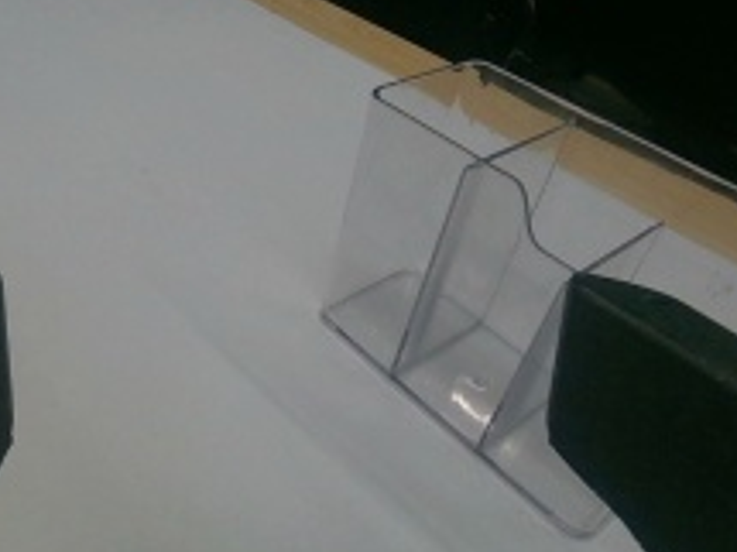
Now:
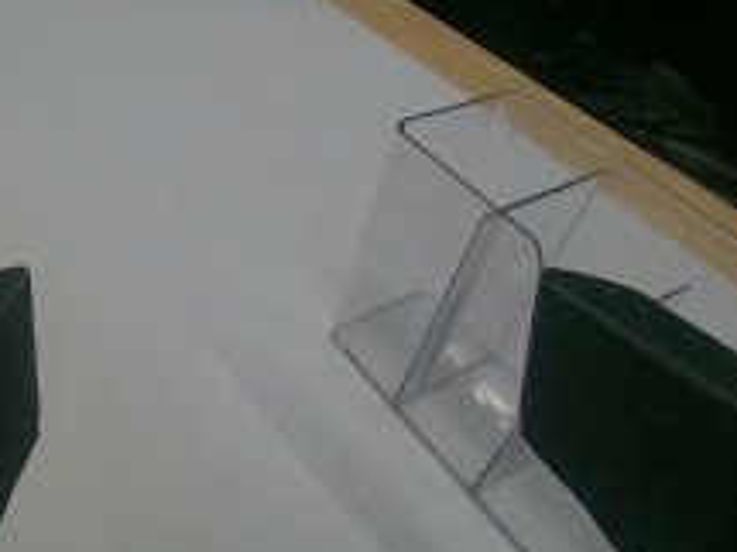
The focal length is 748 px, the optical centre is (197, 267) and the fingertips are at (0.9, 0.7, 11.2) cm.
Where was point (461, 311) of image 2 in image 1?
[445, 281]
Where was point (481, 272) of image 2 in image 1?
[461, 240]
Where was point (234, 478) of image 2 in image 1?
[240, 458]
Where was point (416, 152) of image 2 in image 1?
[393, 115]
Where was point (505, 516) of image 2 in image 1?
[514, 470]
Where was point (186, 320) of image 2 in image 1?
[175, 313]
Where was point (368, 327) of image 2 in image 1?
[357, 306]
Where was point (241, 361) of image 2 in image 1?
[234, 348]
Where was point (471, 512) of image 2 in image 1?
[480, 470]
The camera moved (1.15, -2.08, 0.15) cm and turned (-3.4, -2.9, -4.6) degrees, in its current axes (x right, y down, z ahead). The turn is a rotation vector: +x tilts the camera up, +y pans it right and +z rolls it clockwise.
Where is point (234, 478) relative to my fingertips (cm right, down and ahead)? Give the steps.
In image 1: (240, 458)
Lens distortion: small
Without the rotation = (240, 458) rotated by (3.4, 2.9, 4.6) degrees = (264, 416)
Disparity in y = 416 - 478 = -62 px
Pixels from centre = 416 - 267 = 149 px
Depth = (focal length · move down - pixels from centre · move ahead) / disparity = (748 · (-2.08) - 149 · 0.15) / (-62) = (-1555.84 - 22.35) / (-62) = -1578.19 / (-62) = 25.5 cm
Right of the camera = (x - centre x) · depth / focal length = (234 - 197) · 25.5 / 748 = 1.3 cm
Down from the camera = (y - centre y) · depth / focal length = (478 - 267) · 25.5 / 748 = 7.2 cm
From the fingertips = (right, down, depth) - fingertips = (1.3, 7.2, 25.5) - (0.9, 0.7, 11.2) = (0.4, 6.5, 14.3) cm
Between the fingers? no
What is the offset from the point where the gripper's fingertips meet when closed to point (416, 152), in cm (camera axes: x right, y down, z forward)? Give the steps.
In image 1: (393, 115)
Lens distortion: small
Without the rotation = (393, 115) rotated by (3.4, 2.9, 4.6) degrees = (451, 84)
Disparity in y = 84 - 152 = -68 px
Pixels from centre = 84 - 267 = -183 px
Depth = (focal length · move down - pixels from centre · move ahead) / disparity = (748 · (-2.08) - (-183) · 0.15) / (-68) = (-1555.84 - (-27.45)) / (-68) = -1528.39 / (-68) = 22.5 cm
Right of the camera = (x - centre x) · depth / focal length = (416 - 197) · 22.5 / 748 = 6.6 cm
Down from the camera = (y - centre y) · depth / focal length = (152 - 267) · 22.5 / 748 = -3.5 cm
From the fingertips = (right, down, depth) - fingertips = (6.6, -3.5, 22.5) - (0.9, 0.7, 11.2) = (5.7, -4.2, 11.3) cm
Between the fingers? no
